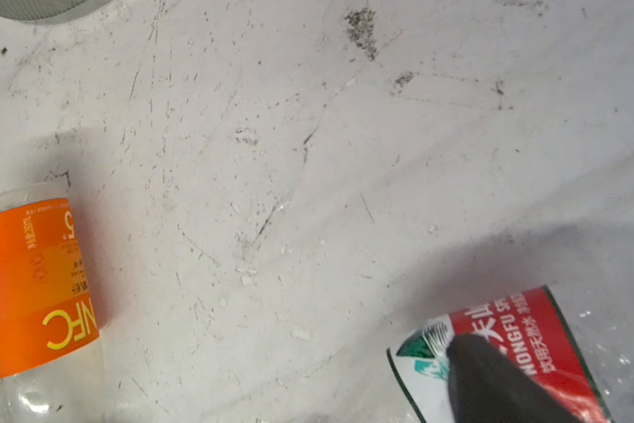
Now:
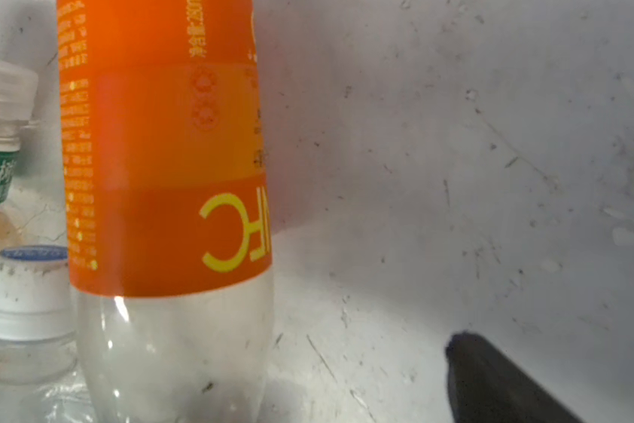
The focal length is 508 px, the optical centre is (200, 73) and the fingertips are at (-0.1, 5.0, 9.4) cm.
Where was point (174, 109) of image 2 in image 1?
[25, 276]
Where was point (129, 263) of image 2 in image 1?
[13, 356]
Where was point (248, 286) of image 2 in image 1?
[74, 354]
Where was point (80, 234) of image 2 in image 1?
out of view
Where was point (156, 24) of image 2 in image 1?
[10, 238]
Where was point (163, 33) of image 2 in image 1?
[14, 242]
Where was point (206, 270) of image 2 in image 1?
[49, 350]
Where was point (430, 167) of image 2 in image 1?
[169, 267]
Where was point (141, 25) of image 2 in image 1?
[4, 240]
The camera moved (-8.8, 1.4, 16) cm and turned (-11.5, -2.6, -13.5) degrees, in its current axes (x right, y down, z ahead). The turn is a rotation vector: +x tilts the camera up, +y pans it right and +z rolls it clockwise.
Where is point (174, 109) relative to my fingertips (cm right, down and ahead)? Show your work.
Match in image 1: (25, 276)
Lens distortion: small
With the camera's turn undone = (25, 276) rotated by (11.5, 2.6, 13.5) degrees = (30, 124)
Parallax in x = 30 - 174 = -144 px
Pixels from centre = 30 - 200 = -170 px
Depth = (focal length * move right - pixels from centre * move ahead) / parallax = (508 * (-8.8) - (-170) * 16) / (-144) = (-4470.4 - (-2720)) / (-144) = -1750.4 / (-144) = 12.2 cm
Right of the camera = (x - centre x) * depth / focal length = (174 - 200) * 12.2 / 508 = -0.6 cm
Down from the camera = (y - centre y) * depth / focal length = (109 - 73) * 12.2 / 508 = 0.9 cm
From the fingertips = (right, down, depth) - fingertips = (-0.6, 0.9, 12.2) - (-0.1, 5.0, 9.4) = (-0.5, -4.1, 2.8) cm
Between the fingers? no
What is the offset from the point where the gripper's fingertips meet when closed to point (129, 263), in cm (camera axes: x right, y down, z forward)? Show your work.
Match in image 1: (13, 356)
Lens distortion: small
With the camera's turn undone = (13, 356) rotated by (11.5, 2.6, 13.5) degrees = (8, 189)
Parallax in x = 8 - 129 = -121 px
Pixels from centre = 8 - 200 = -192 px
Depth = (focal length * move right - pixels from centre * move ahead) / parallax = (508 * (-8.8) - (-192) * 16) / (-121) = (-4470.4 - (-3072)) / (-121) = -1398.4 / (-121) = 11.6 cm
Right of the camera ≈ -1.6 cm
Down from the camera ≈ 4.1 cm
From the fingertips = (right, down, depth) - fingertips = (-1.6, 4.1, 11.6) - (-0.1, 5.0, 9.4) = (-1.5, -0.9, 2.2) cm
Between the fingers? no
